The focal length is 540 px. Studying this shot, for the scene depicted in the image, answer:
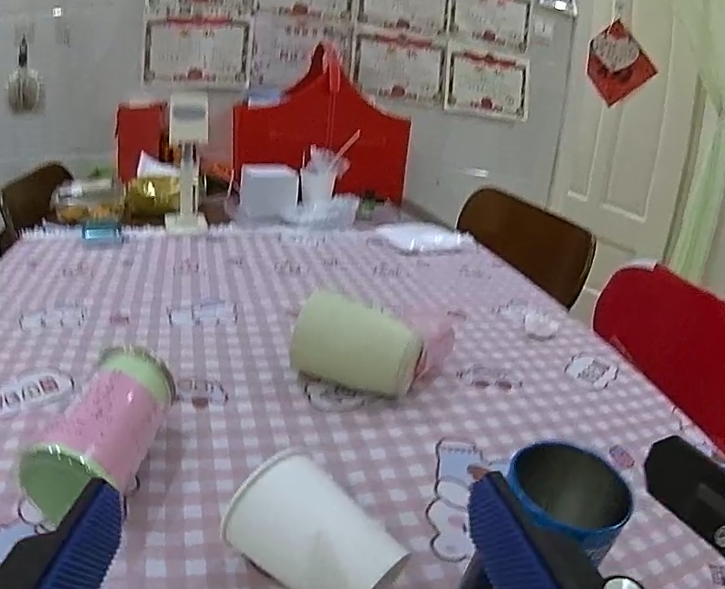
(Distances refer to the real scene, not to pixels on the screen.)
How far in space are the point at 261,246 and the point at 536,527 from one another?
2.544 feet

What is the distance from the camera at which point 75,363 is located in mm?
447

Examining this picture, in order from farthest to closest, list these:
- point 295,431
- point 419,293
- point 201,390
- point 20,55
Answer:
point 20,55, point 419,293, point 201,390, point 295,431

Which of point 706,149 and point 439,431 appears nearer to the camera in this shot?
point 439,431

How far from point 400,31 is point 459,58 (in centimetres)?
18.8

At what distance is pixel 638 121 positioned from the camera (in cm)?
207.8

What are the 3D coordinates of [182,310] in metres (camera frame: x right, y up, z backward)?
(-0.202, -0.017, -0.581)

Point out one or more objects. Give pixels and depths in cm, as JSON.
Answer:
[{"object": "red-covered chair", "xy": [704, 360], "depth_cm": 67.3}, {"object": "white paper cup", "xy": [315, 552], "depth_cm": 24.2}]

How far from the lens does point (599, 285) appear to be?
7.715ft

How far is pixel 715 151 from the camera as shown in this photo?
1.796 m

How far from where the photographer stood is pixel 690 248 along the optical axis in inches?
76.77

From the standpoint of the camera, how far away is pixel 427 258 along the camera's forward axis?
874mm

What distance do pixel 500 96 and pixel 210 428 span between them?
138.4cm

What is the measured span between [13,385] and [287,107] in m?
0.895

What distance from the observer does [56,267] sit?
65.9 centimetres

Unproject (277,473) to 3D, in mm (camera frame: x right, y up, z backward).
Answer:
(-43, -93, -267)

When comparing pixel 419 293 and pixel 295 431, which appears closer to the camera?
pixel 295 431

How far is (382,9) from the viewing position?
128.8 cm
